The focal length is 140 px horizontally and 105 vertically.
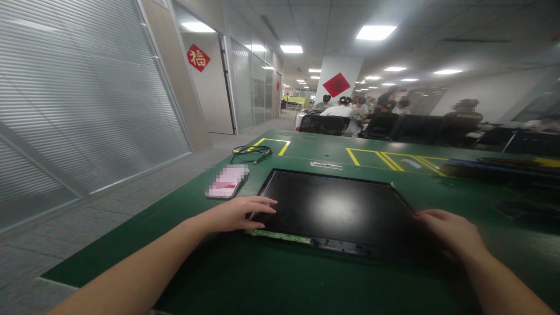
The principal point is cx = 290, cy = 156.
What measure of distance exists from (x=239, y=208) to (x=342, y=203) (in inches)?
51.83

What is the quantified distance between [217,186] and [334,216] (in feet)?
4.588

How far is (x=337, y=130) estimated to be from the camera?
1.500m

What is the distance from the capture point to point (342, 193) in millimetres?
1273

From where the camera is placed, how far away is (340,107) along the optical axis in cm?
235.5

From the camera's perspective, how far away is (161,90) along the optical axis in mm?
1383

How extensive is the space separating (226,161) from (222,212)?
1.221 feet

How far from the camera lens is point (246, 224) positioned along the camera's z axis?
0.273 metres

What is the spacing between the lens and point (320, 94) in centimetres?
420.5

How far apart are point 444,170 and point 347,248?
773mm

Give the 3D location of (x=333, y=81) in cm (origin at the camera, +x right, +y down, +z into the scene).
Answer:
(130.6, -301.1, 412.4)

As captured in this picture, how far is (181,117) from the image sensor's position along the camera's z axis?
1.656 meters

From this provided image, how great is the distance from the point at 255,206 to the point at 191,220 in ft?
0.357

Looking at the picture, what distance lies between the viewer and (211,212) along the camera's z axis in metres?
0.255

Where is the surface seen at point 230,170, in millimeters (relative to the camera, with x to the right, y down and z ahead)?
(-191, 57, 440)

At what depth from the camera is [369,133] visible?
247.9cm

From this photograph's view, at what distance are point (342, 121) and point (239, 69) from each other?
2.292 meters

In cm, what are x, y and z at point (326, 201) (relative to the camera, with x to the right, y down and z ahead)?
(35.7, 57.0, 133.2)
